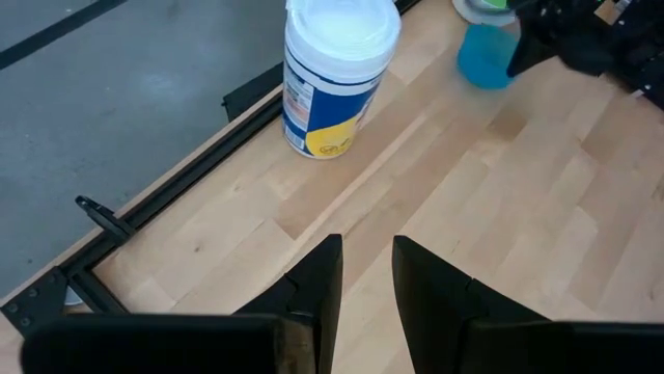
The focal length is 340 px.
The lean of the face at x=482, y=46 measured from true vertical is 80 degrees.
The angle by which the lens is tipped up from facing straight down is 22 degrees.
